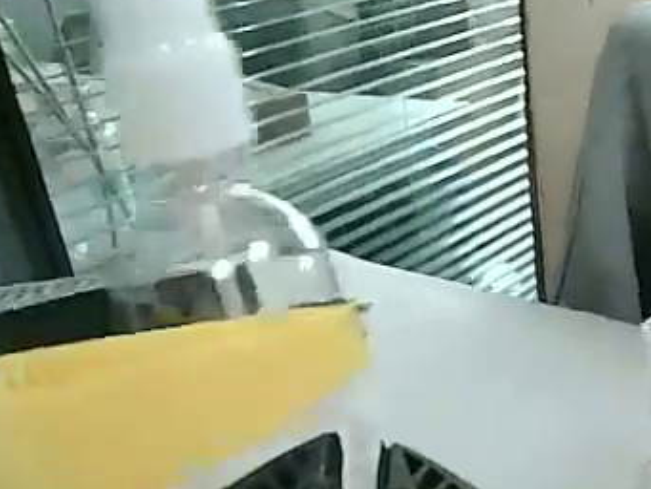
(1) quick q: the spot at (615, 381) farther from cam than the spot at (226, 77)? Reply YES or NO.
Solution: YES.
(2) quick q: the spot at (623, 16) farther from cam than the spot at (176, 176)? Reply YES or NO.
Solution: YES.
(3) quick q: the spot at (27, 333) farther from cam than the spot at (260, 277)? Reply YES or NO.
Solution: YES.
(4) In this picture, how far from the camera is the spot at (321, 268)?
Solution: Approximately 15.5cm.
